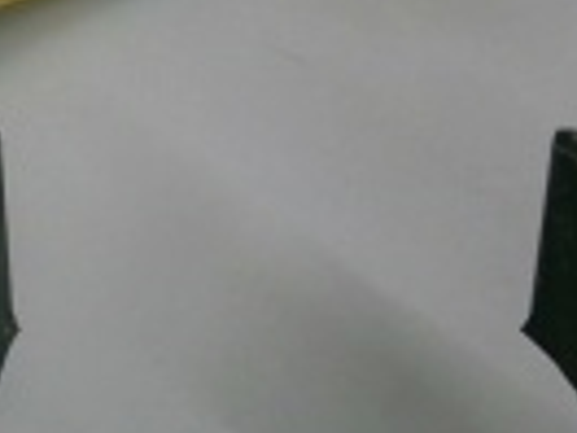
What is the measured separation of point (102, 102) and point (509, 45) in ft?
0.221

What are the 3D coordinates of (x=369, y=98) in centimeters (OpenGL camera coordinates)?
(1.3, 1.9, -15.3)

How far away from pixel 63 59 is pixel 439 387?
80 mm

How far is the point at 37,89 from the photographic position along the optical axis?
15.4 centimetres

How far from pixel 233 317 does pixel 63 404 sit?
2.7 cm

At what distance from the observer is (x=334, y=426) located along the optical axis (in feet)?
0.424

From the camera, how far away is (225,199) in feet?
0.476

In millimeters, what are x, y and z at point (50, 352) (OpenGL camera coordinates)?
(-34, -19, -134)

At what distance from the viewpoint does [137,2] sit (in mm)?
162

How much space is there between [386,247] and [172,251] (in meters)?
0.032

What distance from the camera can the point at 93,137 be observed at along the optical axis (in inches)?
5.90

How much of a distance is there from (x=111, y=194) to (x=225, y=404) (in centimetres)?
3.7

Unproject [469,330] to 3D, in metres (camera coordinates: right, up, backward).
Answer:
(0.025, -0.016, -0.136)

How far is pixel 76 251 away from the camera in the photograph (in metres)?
0.141

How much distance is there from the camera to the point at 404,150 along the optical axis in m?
0.149

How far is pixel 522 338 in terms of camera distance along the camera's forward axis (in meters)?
0.135

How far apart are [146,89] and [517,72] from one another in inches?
2.37

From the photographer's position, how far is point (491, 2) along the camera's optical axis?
162mm
